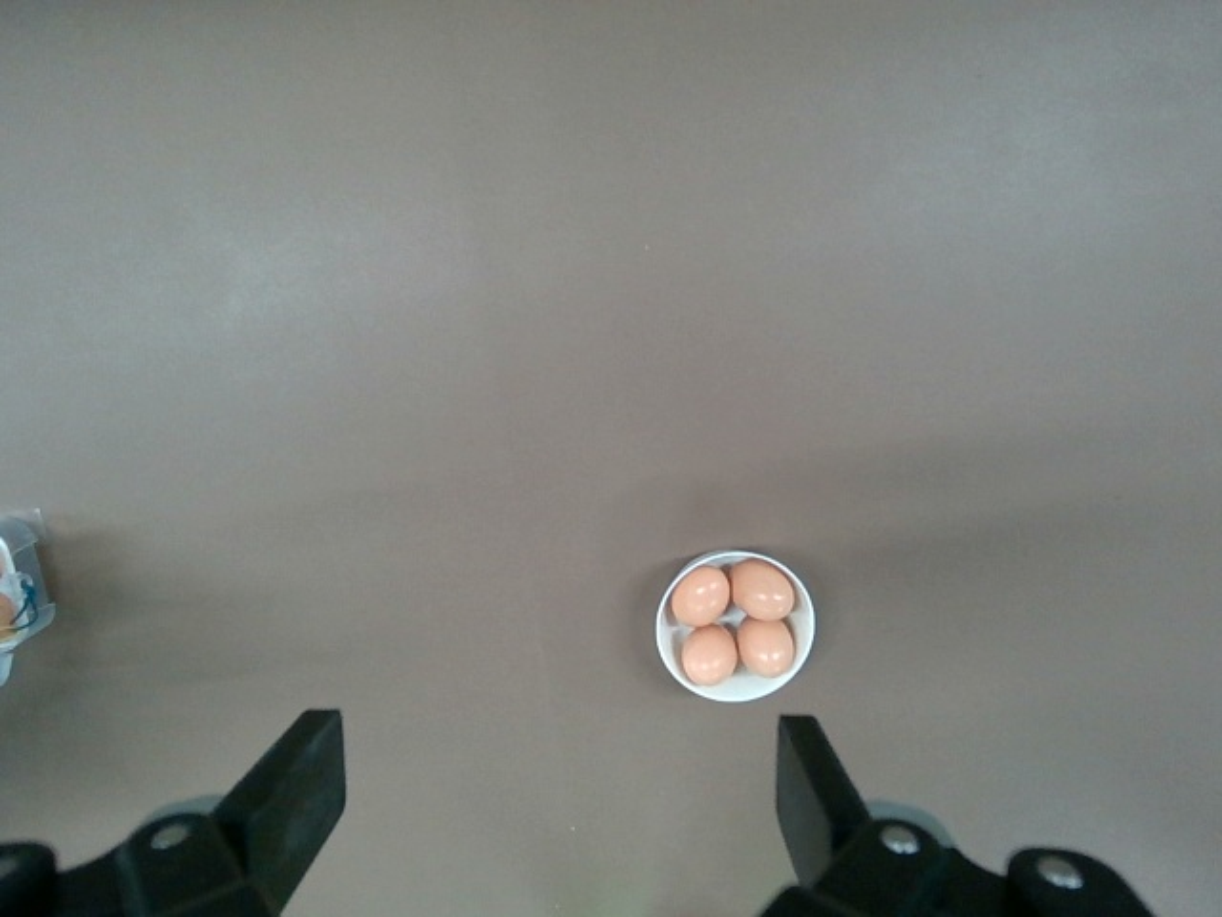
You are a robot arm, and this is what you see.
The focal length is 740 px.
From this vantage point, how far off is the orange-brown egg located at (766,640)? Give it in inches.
The depth is 21.4 in.
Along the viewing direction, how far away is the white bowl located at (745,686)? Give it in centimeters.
Depth: 56.1 cm.
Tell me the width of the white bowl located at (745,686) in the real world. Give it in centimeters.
roughly 11.9 cm
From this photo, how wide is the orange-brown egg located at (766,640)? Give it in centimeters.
It's about 3.9 cm across.
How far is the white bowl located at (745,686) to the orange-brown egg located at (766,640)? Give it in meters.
~0.045 m
